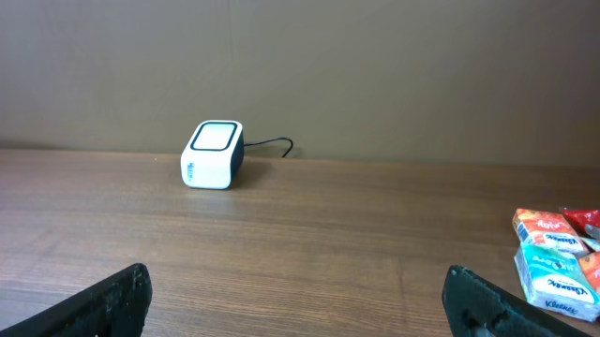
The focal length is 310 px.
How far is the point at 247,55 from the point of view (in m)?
0.573

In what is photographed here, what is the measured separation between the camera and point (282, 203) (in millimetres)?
481

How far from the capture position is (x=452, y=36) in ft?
1.679

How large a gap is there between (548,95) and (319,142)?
1.371ft

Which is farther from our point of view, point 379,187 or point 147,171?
point 147,171

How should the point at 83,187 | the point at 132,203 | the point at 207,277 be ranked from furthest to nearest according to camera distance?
the point at 83,187
the point at 132,203
the point at 207,277

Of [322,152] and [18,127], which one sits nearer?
[322,152]

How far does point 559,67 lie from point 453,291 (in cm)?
61.5

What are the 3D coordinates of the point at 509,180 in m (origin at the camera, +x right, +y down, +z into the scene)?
(0.375, 0.022, 0.532)

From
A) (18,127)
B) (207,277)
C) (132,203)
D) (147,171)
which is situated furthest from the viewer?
(18,127)

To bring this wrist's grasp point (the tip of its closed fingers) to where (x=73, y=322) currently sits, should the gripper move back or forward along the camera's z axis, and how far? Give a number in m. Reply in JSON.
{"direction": "back", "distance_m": 0.032}

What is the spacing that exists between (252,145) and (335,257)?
0.356 m

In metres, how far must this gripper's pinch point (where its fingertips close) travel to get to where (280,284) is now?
0.255

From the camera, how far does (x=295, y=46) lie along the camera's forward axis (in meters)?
0.554

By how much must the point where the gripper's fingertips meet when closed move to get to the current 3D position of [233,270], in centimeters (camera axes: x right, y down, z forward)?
(-7.3, 8.4, 25.7)

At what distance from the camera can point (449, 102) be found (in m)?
0.561

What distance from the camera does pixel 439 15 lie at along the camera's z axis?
50.1 cm

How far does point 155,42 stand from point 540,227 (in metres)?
0.688

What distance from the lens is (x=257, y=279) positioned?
0.339 metres

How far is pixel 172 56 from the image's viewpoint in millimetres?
592

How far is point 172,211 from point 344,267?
0.905 ft

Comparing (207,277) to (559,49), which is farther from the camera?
(559,49)

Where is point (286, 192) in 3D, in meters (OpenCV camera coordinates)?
(-0.018, 0.041, 0.511)

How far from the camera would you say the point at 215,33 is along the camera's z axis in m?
0.563

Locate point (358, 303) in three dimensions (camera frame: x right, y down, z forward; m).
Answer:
(0.062, 0.138, 0.307)

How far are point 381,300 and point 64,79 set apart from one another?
0.750m

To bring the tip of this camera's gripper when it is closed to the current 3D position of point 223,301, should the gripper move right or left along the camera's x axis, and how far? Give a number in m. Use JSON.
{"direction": "left", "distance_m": 0.076}
